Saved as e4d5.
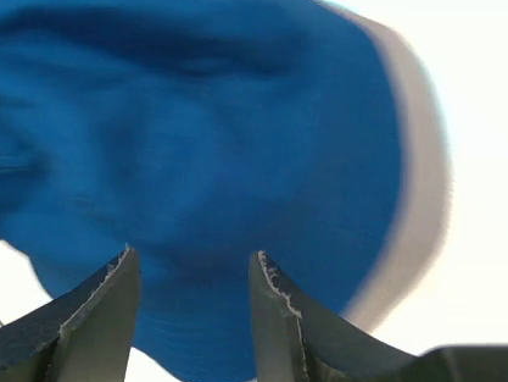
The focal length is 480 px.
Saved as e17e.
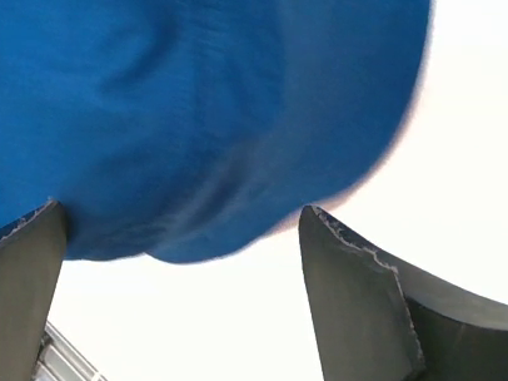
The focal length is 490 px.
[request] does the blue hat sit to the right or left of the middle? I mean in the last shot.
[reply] Left
